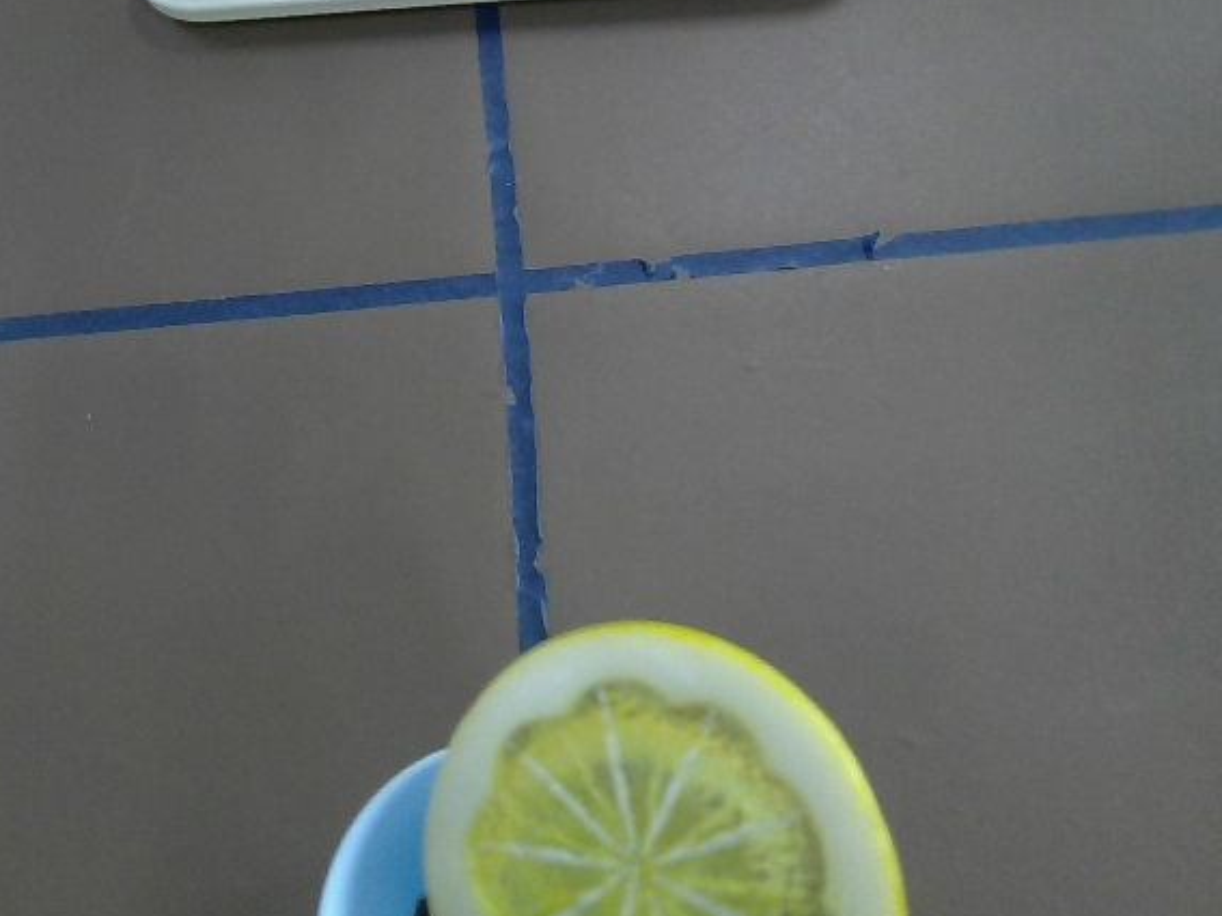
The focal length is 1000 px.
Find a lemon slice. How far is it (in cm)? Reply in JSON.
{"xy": [641, 779], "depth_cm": 16.1}
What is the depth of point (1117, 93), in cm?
37.0
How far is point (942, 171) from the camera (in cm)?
36.2
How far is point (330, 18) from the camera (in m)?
0.410
